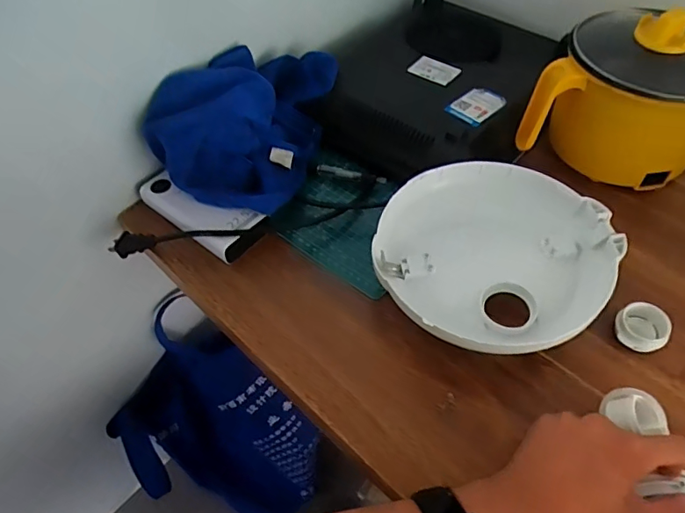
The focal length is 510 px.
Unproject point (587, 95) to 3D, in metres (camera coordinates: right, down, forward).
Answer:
(0.251, -0.165, 0.523)

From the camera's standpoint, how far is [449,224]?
1.619 ft

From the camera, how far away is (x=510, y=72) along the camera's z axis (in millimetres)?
647

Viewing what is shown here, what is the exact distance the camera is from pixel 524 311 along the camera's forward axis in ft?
1.455

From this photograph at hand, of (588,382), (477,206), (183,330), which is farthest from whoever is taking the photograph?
(183,330)

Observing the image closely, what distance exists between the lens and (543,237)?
1.586ft

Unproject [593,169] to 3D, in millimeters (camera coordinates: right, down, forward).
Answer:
(285, -98, 581)

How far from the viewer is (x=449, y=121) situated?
22.33 inches

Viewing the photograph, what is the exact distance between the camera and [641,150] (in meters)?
0.540

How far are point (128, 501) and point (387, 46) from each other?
3.451 feet

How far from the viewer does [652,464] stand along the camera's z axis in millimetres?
336

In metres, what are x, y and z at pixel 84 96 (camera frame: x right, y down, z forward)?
(-0.195, -0.121, 0.388)

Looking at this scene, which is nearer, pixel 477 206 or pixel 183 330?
pixel 477 206

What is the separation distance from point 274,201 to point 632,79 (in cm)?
39.3

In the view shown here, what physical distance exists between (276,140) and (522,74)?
0.321 m

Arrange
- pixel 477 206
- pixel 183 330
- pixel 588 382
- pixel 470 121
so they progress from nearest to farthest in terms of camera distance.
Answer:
1. pixel 588 382
2. pixel 477 206
3. pixel 470 121
4. pixel 183 330

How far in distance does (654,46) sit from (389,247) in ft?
1.095

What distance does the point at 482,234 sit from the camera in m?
0.489

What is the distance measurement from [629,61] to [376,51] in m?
0.290

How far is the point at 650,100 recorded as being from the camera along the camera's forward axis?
20.17 inches

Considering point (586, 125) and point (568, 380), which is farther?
point (586, 125)

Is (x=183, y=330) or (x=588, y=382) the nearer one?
(x=588, y=382)

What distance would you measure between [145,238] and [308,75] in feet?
0.888
